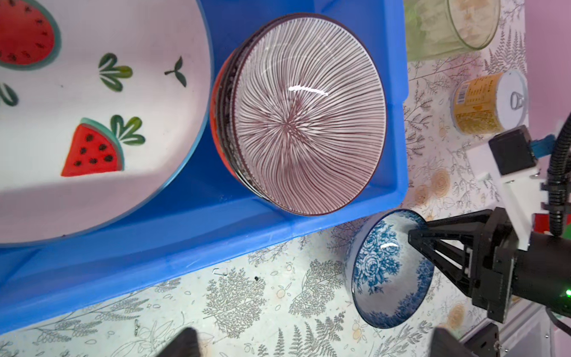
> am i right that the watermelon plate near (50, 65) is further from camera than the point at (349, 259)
no
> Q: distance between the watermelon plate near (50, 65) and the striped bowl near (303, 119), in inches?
6.1 inches
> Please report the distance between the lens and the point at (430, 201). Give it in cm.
38.0 centimetres
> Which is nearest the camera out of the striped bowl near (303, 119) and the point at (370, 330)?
the striped bowl near (303, 119)
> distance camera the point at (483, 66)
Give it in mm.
405 millimetres
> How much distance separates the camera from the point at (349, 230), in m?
0.330 metres
